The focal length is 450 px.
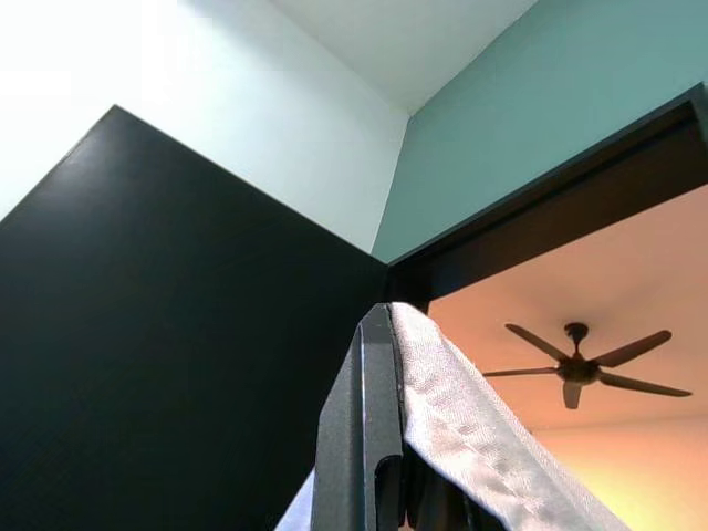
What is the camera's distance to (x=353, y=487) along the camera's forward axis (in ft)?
0.212

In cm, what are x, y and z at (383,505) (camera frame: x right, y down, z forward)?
(0.4, 3.6, 6.5)

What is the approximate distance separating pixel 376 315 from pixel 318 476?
3.8 centimetres

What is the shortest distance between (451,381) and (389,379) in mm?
11

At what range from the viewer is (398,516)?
0.065 meters

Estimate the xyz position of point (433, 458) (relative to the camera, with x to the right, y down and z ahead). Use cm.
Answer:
(1.1, 2.9, 6.5)

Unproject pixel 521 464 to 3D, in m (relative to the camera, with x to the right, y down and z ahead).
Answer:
(0.025, 0.030, 0.066)

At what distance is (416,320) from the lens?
0.094m

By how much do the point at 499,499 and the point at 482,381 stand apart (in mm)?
24

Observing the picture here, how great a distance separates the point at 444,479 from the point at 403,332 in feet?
0.104

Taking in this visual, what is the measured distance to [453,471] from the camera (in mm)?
64

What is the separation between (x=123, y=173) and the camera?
0.881 meters

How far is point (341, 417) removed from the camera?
7.5cm

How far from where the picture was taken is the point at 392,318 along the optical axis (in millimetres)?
98

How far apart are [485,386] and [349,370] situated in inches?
0.99

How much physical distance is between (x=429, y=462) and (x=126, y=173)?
3.148 ft

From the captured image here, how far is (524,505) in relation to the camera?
2.40 inches

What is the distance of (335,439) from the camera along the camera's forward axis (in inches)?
2.84
